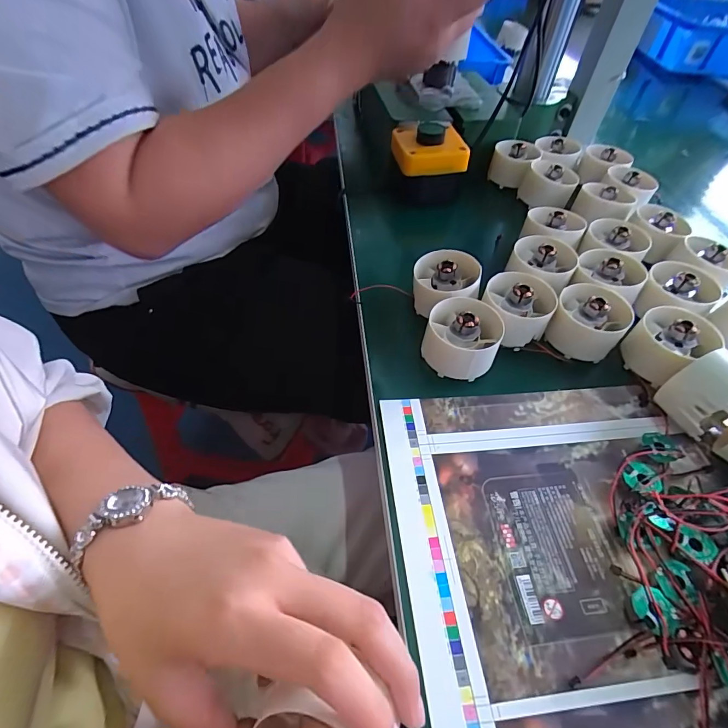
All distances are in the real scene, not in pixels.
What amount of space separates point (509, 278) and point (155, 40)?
1.130ft

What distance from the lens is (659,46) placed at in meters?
0.807

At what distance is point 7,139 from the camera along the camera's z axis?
0.279 metres

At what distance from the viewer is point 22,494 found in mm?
186

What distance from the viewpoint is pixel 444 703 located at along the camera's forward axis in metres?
0.184

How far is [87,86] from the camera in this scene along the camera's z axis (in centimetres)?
27.3

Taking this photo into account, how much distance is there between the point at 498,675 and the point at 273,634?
0.116 m

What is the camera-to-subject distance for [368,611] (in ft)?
0.537

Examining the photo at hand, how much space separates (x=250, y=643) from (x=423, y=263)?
0.277 meters

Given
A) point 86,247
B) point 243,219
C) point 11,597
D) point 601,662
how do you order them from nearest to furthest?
point 11,597 < point 601,662 < point 86,247 < point 243,219

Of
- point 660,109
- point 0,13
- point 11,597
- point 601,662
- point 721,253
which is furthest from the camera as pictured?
point 660,109

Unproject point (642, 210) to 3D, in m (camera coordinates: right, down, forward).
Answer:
(0.268, -0.148, 0.397)

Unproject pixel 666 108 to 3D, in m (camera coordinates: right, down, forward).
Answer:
(0.620, -0.522, 0.843)

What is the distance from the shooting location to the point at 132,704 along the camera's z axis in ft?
0.850

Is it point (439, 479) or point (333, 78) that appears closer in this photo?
point (439, 479)

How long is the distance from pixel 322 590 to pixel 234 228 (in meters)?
0.444

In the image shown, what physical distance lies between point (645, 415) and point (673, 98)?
887mm

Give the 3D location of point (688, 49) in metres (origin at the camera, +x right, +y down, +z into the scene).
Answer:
(0.599, -0.580, 0.761)

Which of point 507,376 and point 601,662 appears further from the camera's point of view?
point 507,376

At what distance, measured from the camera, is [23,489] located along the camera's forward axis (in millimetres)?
188

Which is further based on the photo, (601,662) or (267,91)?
(267,91)

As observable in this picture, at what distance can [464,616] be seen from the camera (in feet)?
0.674

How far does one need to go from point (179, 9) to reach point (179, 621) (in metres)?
0.467
